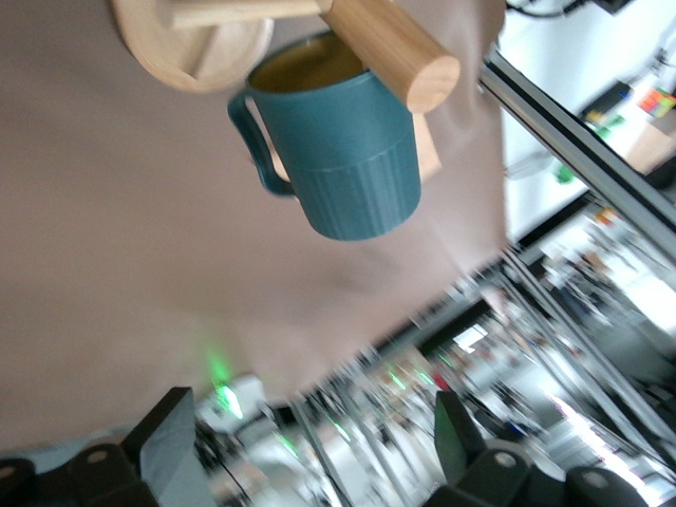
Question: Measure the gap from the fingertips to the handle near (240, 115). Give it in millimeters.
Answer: approximately 187 millimeters

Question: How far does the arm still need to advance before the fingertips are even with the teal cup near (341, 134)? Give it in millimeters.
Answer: approximately 42 millimeters

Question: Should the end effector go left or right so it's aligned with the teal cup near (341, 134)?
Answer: right

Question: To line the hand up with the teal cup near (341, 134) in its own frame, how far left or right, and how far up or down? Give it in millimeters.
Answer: right by 10 millimeters; up by 118 millimeters

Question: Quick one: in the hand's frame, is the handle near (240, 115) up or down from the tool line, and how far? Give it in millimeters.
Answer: up by 144 millimeters

